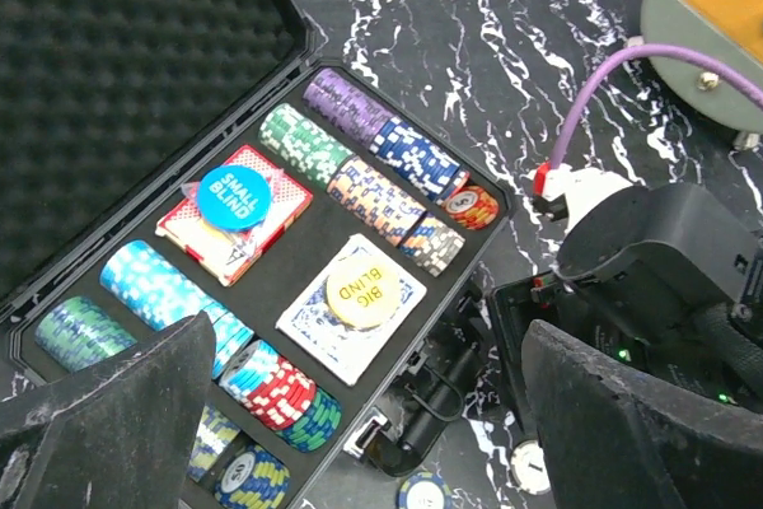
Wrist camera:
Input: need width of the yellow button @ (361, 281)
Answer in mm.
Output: 50mm
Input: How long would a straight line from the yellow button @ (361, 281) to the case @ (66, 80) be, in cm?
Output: 23.8cm
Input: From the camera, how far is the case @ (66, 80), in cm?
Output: 36.4cm
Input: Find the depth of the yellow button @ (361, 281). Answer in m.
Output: 0.372m
